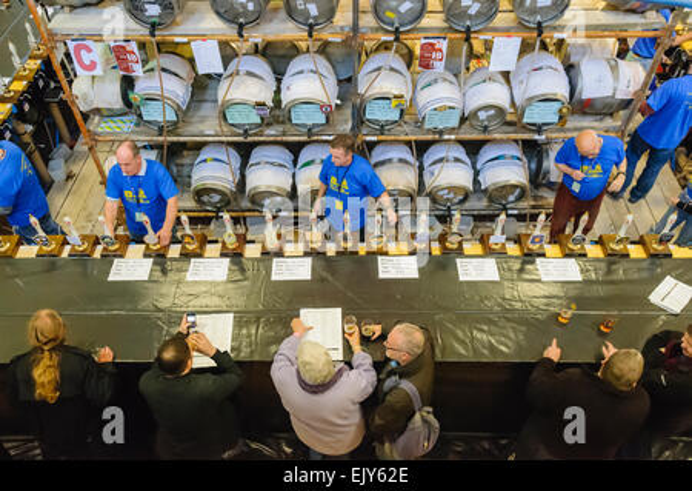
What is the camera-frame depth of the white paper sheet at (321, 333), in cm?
305.7
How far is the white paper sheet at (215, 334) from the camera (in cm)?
307.8
